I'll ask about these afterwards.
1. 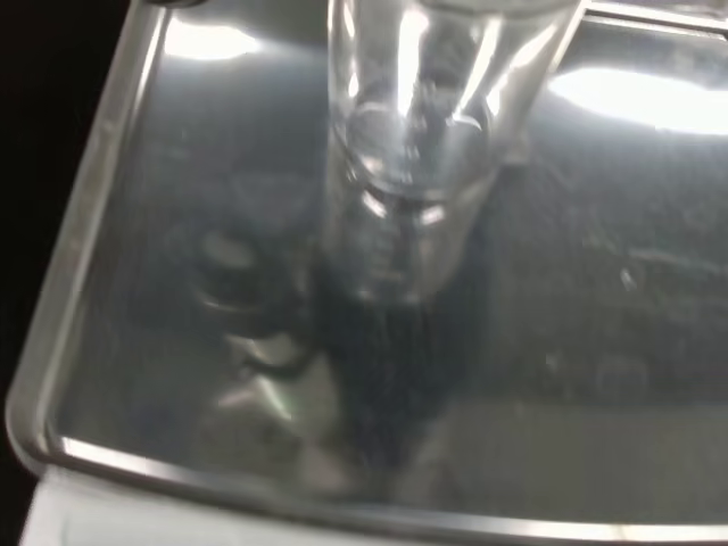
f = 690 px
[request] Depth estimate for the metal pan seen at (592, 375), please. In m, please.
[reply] 0.173
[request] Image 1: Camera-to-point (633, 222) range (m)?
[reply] 0.187
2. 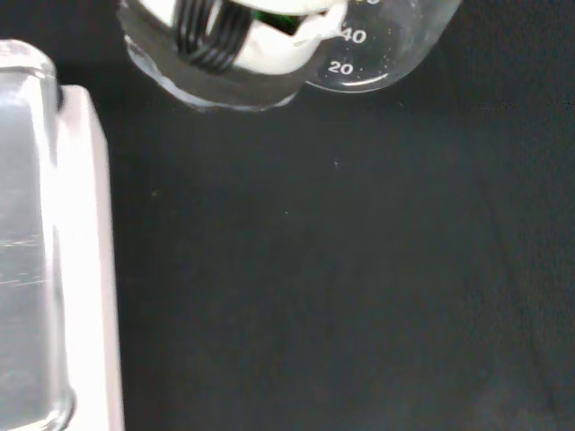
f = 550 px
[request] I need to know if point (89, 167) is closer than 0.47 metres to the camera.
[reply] yes
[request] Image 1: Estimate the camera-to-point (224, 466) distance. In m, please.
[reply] 0.159
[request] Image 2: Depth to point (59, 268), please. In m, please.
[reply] 0.206
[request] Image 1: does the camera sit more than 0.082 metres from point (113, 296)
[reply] yes
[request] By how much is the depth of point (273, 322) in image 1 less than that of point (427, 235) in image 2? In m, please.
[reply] 0.134
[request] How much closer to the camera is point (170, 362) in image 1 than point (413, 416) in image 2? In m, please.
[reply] 0.104
